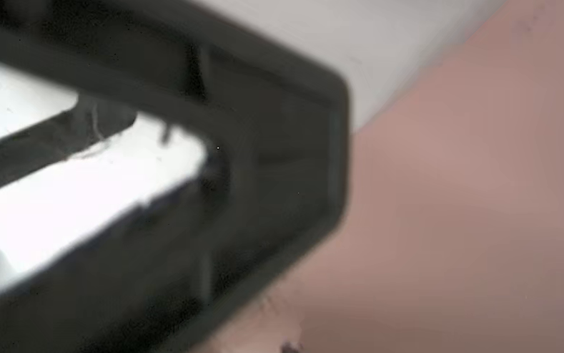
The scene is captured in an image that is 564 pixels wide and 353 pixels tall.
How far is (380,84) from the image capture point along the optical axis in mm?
132

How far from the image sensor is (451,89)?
0.127 m

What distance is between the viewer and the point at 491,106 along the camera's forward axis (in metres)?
0.124

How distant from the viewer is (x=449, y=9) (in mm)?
130
